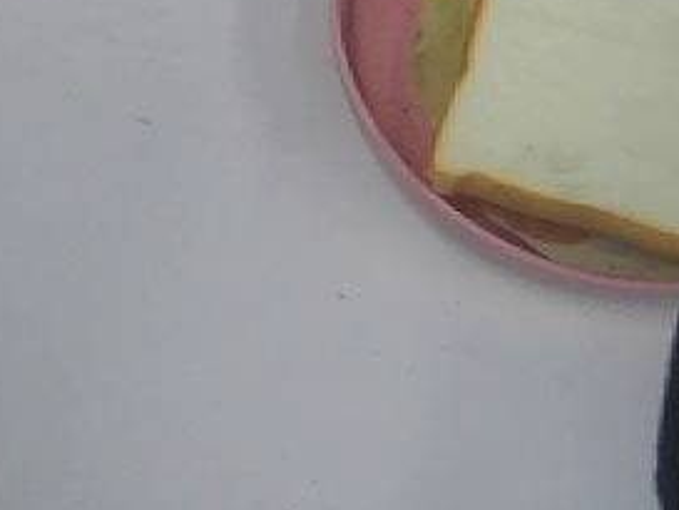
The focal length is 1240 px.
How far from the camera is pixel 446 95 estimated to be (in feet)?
1.422

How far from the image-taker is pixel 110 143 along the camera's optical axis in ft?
1.471

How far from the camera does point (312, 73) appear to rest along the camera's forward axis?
18.42 inches

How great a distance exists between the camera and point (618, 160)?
41.2 centimetres

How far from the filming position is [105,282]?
1.412ft

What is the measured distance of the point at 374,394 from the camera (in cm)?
42.8

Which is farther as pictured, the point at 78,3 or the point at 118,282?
the point at 78,3

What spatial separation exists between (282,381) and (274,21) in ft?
0.462

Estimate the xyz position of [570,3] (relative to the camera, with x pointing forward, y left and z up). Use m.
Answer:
(0.431, -0.081, 0.088)

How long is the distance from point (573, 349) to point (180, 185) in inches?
5.87

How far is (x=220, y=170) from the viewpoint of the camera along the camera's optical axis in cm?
45.0

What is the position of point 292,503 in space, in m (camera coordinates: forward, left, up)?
(0.412, 0.015, -0.078)

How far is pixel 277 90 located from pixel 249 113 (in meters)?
0.014

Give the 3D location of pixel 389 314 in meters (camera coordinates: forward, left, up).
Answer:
(0.438, -0.017, -0.020)

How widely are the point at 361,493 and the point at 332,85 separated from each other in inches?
5.85

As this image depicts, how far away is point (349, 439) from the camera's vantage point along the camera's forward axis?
422mm

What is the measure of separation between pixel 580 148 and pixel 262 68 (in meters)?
0.127

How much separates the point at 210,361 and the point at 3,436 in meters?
0.070

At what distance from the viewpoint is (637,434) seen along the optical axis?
0.435 meters

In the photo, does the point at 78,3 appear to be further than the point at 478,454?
Yes
